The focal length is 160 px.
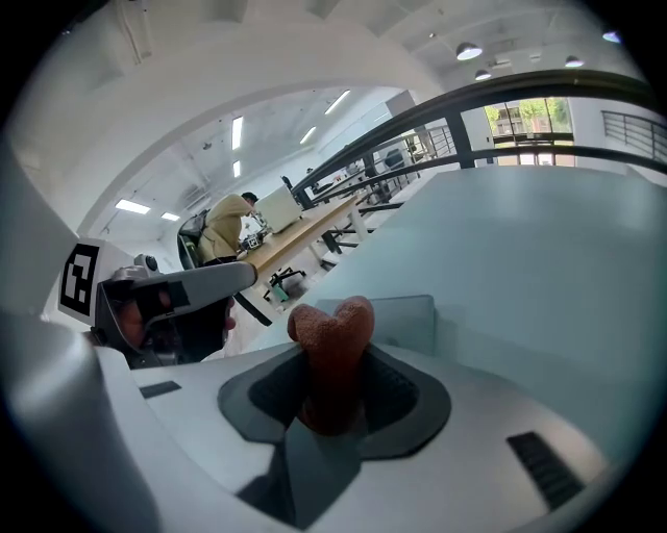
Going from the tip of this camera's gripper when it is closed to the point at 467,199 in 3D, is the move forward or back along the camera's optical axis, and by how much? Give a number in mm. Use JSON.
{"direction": "forward", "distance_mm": 141}

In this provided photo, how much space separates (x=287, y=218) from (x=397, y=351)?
3.796 feet

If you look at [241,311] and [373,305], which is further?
[241,311]

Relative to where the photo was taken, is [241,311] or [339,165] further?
[241,311]

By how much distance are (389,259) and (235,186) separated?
6168 millimetres

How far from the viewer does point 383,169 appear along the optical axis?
2.969 meters

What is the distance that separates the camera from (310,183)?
52.33 inches

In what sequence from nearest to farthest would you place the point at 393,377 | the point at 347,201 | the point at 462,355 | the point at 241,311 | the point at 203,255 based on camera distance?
1. the point at 393,377
2. the point at 462,355
3. the point at 347,201
4. the point at 203,255
5. the point at 241,311

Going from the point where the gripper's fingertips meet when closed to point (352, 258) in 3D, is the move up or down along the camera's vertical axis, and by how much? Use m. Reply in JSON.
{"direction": "up", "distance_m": 0.063}

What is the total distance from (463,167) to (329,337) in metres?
0.726

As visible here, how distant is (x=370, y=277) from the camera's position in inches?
8.78

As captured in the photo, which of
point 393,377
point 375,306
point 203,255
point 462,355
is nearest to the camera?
point 393,377

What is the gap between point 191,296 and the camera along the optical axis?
0.096m

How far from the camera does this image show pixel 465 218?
0.210 meters

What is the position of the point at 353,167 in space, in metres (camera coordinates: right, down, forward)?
(0.543, -2.913, 4.249)

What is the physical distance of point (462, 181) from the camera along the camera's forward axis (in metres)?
0.318

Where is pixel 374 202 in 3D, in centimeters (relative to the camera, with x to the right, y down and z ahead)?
(67.7, -107.1, 257.8)

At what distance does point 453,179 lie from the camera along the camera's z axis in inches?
13.89

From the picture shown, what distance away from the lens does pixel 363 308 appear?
0.307ft

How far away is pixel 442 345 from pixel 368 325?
2.96 inches

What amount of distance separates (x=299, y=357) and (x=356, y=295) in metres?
0.138

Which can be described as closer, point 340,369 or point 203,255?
point 340,369

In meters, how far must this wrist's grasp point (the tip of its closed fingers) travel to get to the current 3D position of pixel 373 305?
0.072

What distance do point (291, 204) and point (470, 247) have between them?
113.2cm

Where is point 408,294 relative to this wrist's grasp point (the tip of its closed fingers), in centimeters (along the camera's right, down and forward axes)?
(8.9, -1.9, 6.0)

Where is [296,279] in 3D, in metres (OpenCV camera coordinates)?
(-0.555, 0.221, 2.171)

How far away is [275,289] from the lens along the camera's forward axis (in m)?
1.785
